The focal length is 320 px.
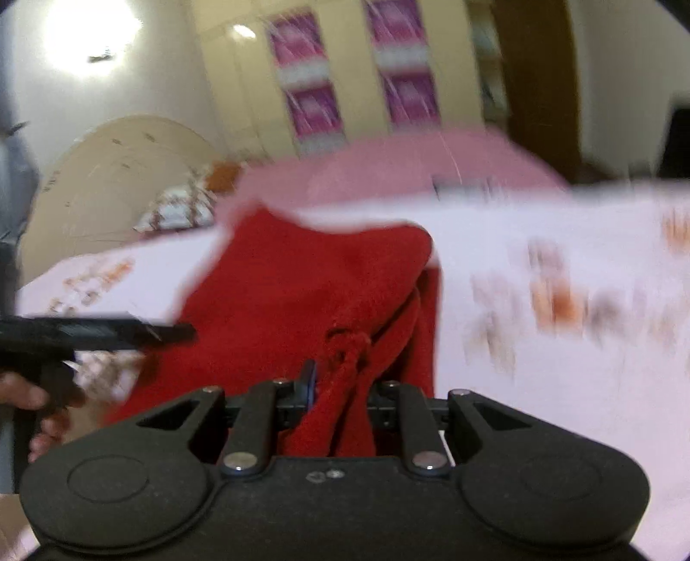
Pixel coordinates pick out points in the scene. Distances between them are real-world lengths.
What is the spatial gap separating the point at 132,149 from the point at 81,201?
0.471 m

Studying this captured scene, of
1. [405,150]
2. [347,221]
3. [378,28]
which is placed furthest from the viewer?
[378,28]

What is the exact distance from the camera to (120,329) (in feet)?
0.481

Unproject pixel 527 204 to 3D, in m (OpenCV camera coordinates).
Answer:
(0.228, -0.112, 0.331)

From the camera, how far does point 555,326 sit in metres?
0.197

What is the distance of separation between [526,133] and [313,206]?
250.8cm

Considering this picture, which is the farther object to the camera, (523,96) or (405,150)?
(523,96)

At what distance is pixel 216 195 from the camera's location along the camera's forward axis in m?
1.685

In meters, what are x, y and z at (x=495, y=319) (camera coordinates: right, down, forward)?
(0.116, 0.016, 0.218)

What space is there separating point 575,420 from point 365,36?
98.60 inches

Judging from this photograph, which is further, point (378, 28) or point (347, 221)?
point (378, 28)

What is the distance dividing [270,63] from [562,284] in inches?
100.76

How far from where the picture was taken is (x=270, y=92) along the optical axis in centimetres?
210.0

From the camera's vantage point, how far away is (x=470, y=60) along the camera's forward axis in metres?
1.729

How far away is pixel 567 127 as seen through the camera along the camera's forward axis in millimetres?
2186

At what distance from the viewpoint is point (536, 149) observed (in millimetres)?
2395

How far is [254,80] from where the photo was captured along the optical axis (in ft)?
6.677
